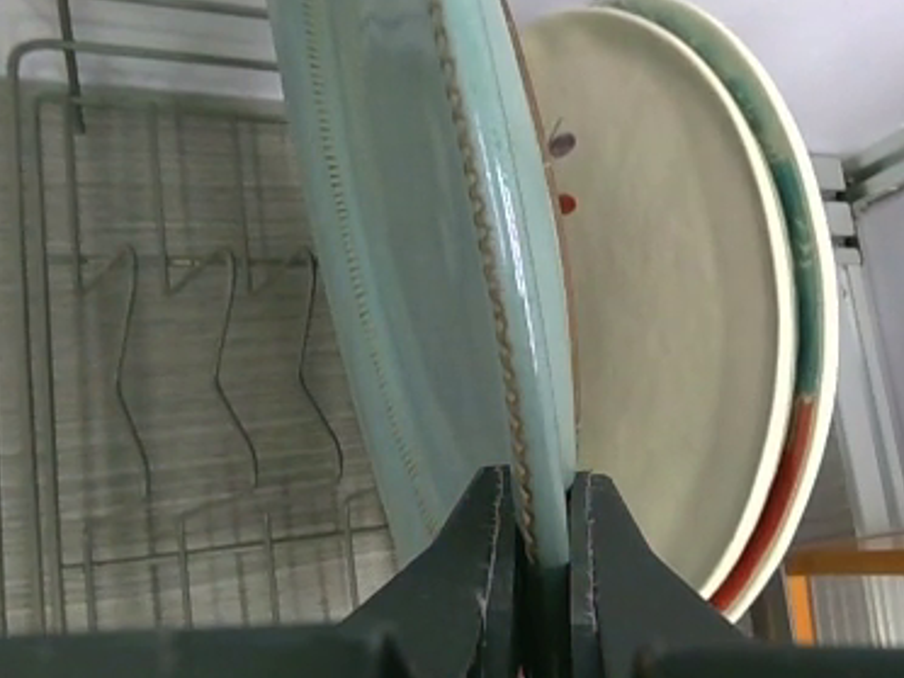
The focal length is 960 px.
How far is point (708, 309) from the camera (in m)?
0.264
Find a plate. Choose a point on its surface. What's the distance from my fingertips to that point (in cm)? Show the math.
Where the fingertips would meet: at (549, 490), depth ≈ 14.9 cm
Plate: at (674, 224), depth ≈ 27.4 cm
Forward = object depth - fingertip depth = 27.4 - 14.9 = 12.5 cm
Right of the fingertips ≈ 3.4 cm
Down from the fingertips ≈ -6.1 cm
Straight-line distance = √(forward² + right² + down²) = √(12.5² + 3.4² + (-6.1)²) = 14.3 cm
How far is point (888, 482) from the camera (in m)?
0.566
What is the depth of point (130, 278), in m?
0.364
